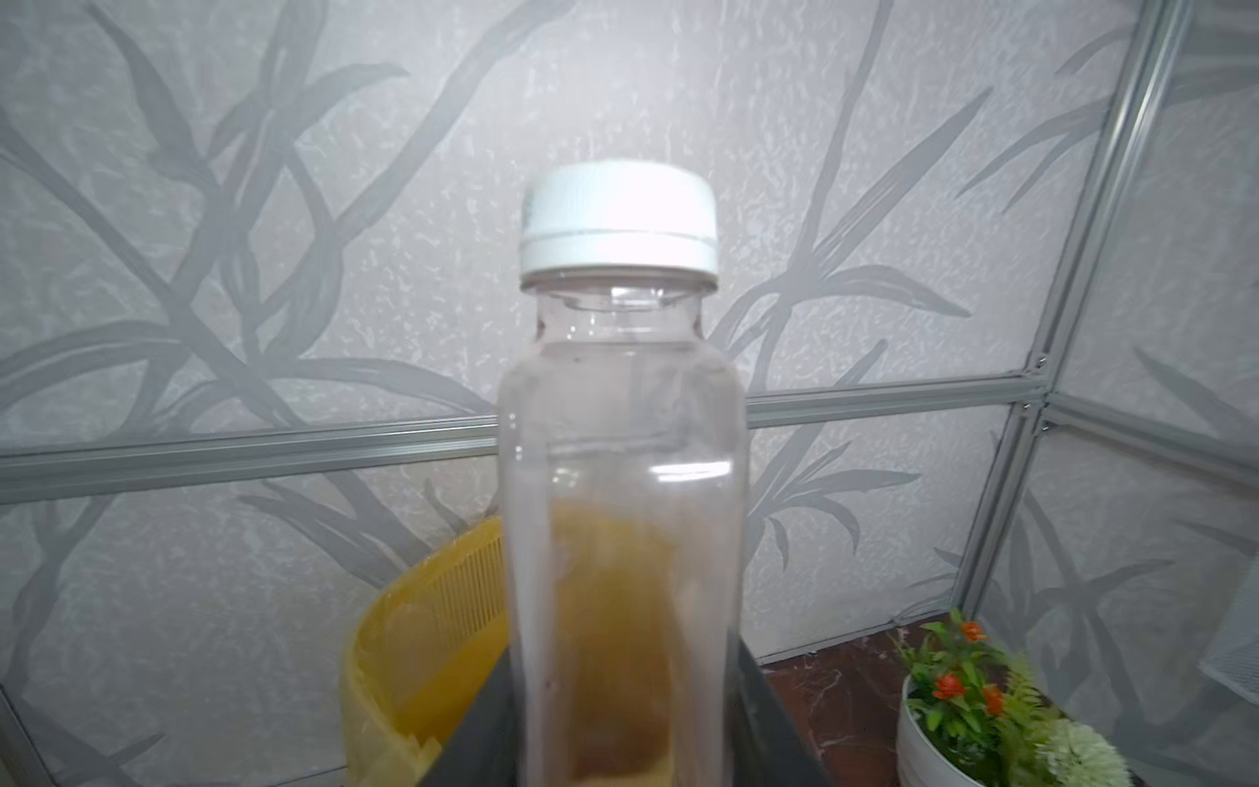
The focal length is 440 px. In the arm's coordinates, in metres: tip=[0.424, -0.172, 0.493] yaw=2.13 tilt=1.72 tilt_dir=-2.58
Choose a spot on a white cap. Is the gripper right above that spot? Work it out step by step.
White cap: at (610, 214)
Going straight down, the gripper lands at: (623, 647)
Error right in the image ~ -0.005 m
Error up in the image ~ -0.002 m
Image right, in the arm's axes = (cos(yaw), sin(yaw)) = (cos(2.13), sin(2.13)) = (-0.531, 0.848)
Image up, in the arm's axes = (-sin(yaw), cos(yaw)) = (-0.848, -0.531)
Move = error right * image right + error up * image up = -0.005 * (-0.531, 0.848) + (-0.002) * (-0.848, -0.531) = (0.004, -0.003) m
Target = tip + move = (0.424, -0.172) + (0.004, -0.003) = (0.428, -0.175) m
Distance to move = sqrt(0.004**2 + (-0.003)**2) = 0.005 m
Lined up (within 0.02 m)? 0.005 < 0.02, so yes
